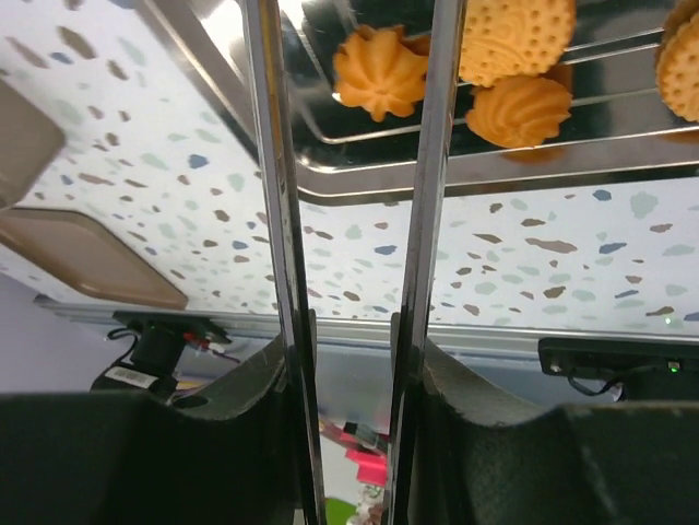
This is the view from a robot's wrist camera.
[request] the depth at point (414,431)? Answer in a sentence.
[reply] The image puts point (414,431) at a depth of 3 inches.
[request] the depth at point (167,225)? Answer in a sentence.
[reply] The image puts point (167,225) at a depth of 15 inches.
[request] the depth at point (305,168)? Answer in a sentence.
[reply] The image puts point (305,168) at a depth of 10 inches.
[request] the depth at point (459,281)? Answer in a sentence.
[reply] The image puts point (459,281) at a depth of 13 inches.
